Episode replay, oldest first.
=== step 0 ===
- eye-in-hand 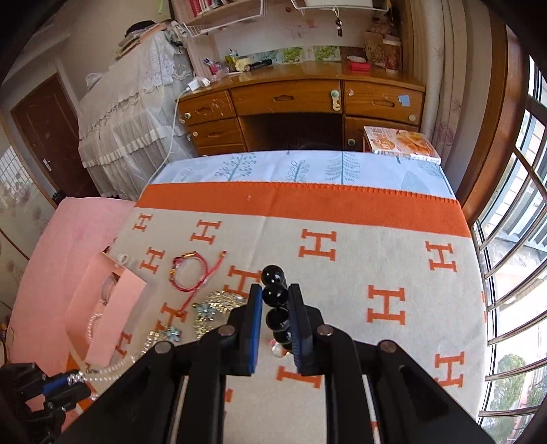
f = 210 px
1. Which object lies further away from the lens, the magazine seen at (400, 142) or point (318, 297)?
magazine seen at (400, 142)
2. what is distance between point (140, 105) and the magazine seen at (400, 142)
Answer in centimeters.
129.6
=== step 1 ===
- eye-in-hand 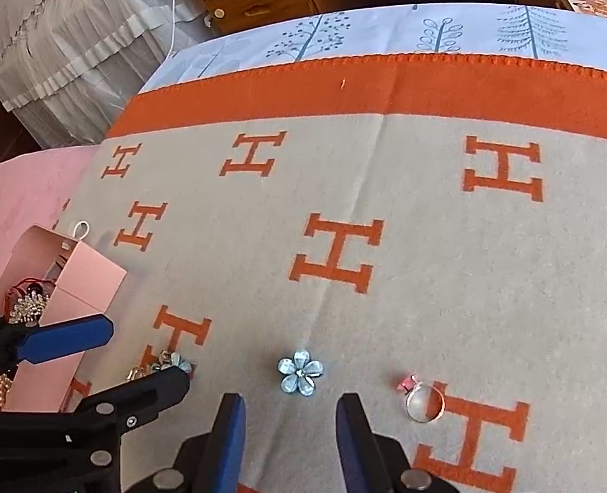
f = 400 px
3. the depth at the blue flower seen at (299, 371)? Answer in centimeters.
17.9
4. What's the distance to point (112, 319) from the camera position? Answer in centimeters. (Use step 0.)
21.8
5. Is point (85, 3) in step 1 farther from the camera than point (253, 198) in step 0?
yes
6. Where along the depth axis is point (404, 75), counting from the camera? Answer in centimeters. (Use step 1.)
27.0
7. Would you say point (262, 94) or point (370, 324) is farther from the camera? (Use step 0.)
point (262, 94)
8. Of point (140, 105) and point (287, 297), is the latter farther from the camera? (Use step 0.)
no
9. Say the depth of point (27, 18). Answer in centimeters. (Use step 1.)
114.0
